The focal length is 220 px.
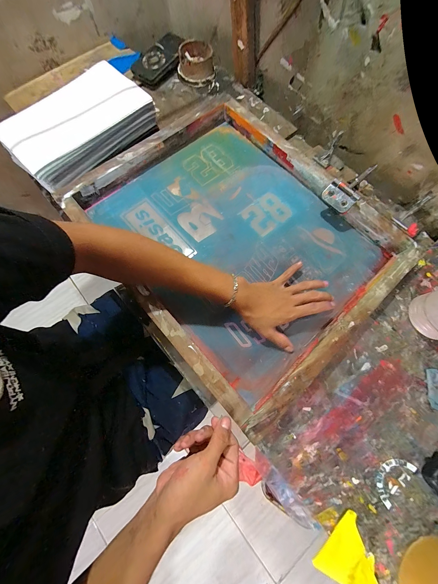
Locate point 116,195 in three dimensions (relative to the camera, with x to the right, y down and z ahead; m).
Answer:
(-0.221, -0.208, 0.477)

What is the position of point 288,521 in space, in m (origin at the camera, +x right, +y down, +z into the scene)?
(0.266, 0.879, 0.851)

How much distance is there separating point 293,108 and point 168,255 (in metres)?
0.56

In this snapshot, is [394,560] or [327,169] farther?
[327,169]

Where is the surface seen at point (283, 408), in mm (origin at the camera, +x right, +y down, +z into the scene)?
(93, 169, 320)

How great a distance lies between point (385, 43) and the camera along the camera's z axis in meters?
0.38

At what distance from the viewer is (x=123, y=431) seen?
0.38m

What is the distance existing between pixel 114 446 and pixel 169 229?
396mm

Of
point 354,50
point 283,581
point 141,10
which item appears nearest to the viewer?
point 354,50

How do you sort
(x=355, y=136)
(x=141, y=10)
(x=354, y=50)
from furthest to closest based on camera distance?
(x=141, y=10) > (x=355, y=136) > (x=354, y=50)

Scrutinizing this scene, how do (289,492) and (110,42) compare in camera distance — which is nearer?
(289,492)

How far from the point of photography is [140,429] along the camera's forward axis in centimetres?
39.3

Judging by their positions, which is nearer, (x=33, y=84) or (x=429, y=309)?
(x=429, y=309)

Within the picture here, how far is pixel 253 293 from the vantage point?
1.163 feet

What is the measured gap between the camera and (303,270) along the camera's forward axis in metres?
0.43

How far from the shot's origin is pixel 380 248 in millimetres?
451

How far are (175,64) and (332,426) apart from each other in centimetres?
90.8

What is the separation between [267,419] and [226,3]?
94.0 cm

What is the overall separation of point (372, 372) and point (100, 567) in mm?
452

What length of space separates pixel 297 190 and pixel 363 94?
21.3 cm

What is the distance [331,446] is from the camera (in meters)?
0.35

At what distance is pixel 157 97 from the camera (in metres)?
0.58

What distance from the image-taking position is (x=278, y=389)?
1.088 ft
